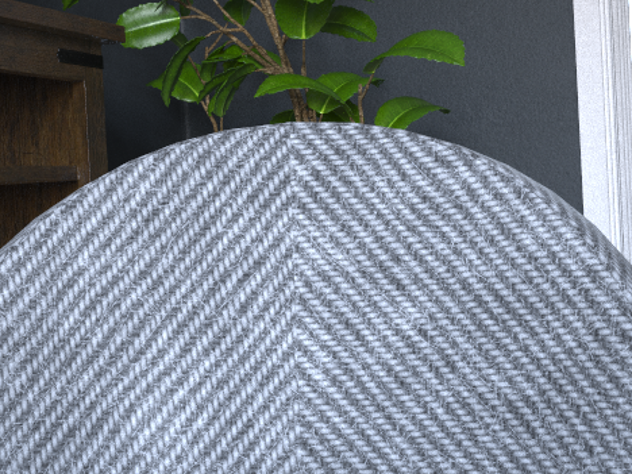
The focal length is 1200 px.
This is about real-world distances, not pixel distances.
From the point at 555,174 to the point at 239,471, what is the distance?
3141 millimetres

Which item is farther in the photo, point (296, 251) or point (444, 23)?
point (444, 23)

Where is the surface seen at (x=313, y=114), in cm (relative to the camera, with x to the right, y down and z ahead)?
(-1, -29, 285)

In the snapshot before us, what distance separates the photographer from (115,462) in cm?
78

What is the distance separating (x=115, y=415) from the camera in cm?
78

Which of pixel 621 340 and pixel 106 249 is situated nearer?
pixel 621 340

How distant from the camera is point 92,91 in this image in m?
2.73

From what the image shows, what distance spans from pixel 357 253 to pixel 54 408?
0.22 metres

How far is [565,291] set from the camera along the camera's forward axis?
0.73m

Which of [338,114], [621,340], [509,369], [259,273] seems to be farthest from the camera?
[338,114]

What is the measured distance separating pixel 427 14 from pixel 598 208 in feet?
2.75

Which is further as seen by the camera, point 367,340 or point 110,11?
point 110,11

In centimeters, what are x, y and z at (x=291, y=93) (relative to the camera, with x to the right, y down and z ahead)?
(-6, -35, 295)

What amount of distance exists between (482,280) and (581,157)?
10.1 ft

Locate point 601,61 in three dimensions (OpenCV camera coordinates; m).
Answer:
(0.88, -0.54, 3.72)

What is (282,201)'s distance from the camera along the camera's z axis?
0.82 meters

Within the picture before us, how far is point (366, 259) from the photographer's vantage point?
0.81 metres

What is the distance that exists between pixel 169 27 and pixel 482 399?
242cm

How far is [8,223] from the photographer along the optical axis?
285 cm

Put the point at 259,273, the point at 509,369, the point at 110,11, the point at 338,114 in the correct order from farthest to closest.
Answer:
1. the point at 110,11
2. the point at 338,114
3. the point at 259,273
4. the point at 509,369

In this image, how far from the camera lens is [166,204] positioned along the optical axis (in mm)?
811

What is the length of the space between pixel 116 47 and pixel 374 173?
3.06 metres

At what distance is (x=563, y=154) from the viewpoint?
12.5ft
